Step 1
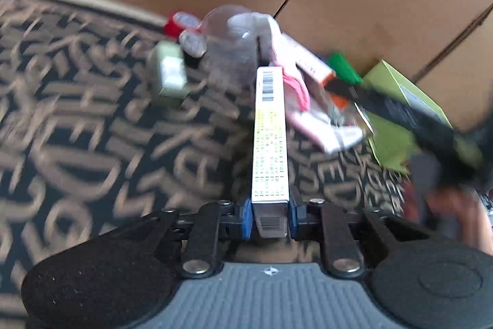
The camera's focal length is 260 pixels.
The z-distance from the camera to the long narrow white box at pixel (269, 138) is 5.7 in.
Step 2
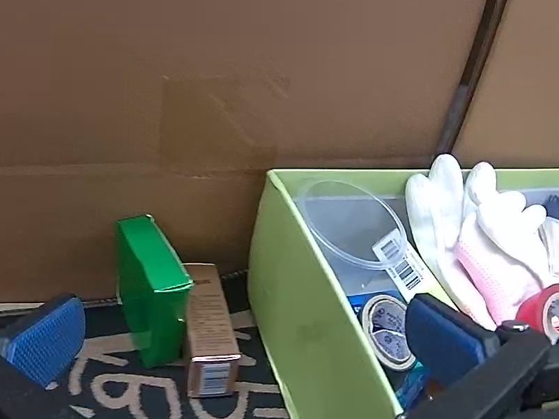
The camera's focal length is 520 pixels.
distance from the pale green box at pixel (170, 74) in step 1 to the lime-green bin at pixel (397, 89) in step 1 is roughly 12.4 in
